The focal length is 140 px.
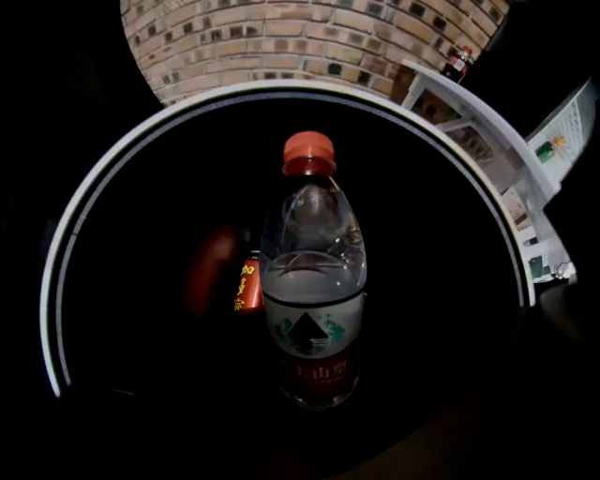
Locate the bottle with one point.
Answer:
(314, 310)

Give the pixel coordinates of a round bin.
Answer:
(55, 301)

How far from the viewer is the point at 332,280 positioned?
0.263ft
